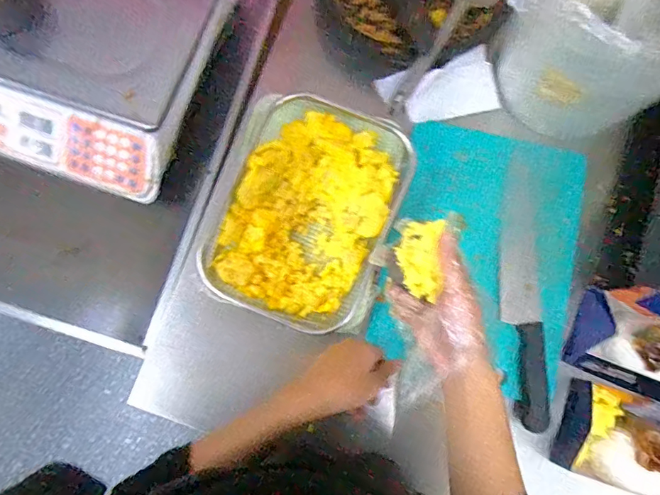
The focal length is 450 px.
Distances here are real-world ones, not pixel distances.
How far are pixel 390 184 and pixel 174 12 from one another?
1.214 feet

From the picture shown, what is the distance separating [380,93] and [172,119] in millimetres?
297

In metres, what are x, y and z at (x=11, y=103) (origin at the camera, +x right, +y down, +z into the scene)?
(-0.449, -0.204, 0.631)

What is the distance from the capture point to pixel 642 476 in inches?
20.08

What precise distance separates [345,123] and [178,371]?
409 millimetres

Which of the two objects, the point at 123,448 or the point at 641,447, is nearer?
the point at 641,447

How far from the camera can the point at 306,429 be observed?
0.415 meters

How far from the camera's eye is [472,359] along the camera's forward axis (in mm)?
377

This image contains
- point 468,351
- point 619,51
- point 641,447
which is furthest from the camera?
point 641,447

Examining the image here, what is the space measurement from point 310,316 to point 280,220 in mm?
136

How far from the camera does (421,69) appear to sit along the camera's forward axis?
0.595 meters

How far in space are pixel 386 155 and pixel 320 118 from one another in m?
0.102

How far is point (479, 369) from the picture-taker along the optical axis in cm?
38.3

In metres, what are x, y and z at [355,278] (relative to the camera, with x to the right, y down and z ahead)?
(0.033, 0.039, 0.572)

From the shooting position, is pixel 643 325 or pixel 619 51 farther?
pixel 643 325

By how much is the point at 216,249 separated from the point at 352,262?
0.179m

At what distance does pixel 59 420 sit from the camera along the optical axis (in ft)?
1.888

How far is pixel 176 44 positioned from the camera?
0.599m

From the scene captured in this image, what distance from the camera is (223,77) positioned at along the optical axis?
660 millimetres

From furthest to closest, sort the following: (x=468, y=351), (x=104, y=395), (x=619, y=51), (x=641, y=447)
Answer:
(x=104, y=395), (x=641, y=447), (x=619, y=51), (x=468, y=351)

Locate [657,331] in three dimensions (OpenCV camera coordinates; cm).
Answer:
(38.7, 9.9, 52.9)

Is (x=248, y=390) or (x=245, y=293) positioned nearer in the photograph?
(x=245, y=293)

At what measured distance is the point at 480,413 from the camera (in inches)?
15.19
